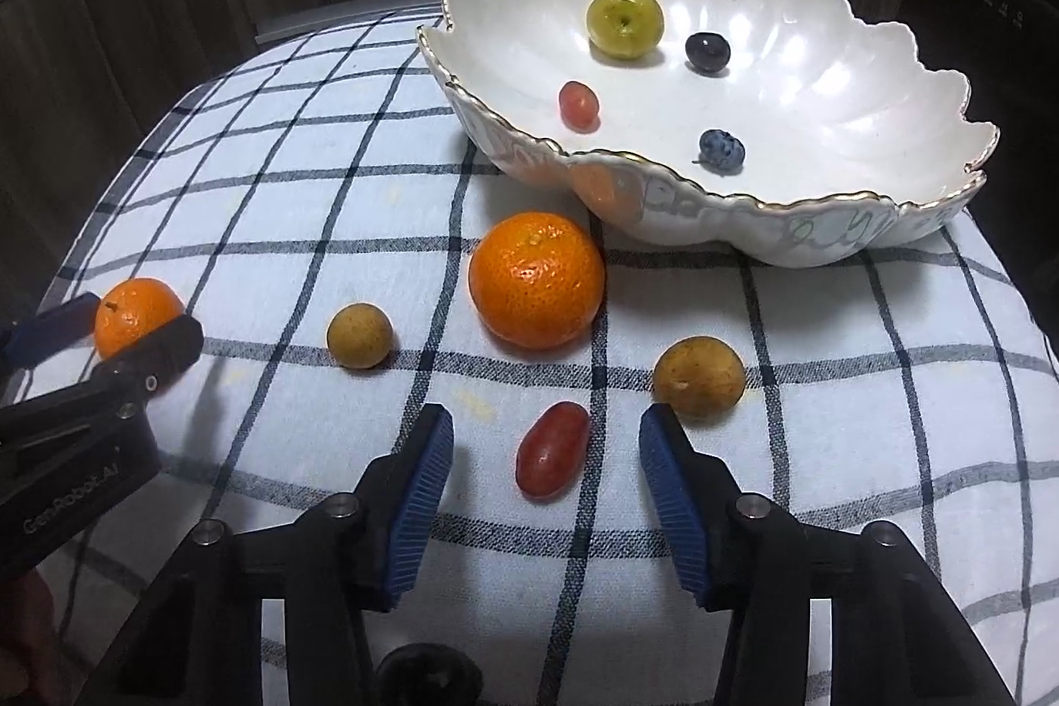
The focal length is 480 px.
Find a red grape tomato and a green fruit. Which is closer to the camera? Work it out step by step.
Red grape tomato: pixel (552, 448), depth ≈ 12.5 cm
Green fruit: pixel (625, 21), depth ≈ 24.7 cm
Comparison: 12.5 < 24.7
Answer: red grape tomato
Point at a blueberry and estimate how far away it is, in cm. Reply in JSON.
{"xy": [721, 148], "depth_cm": 19.5}
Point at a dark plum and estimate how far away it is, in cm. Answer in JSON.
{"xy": [428, 690], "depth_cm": 7.9}
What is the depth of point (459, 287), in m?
0.178
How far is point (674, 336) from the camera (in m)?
0.163
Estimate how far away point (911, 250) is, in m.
0.175
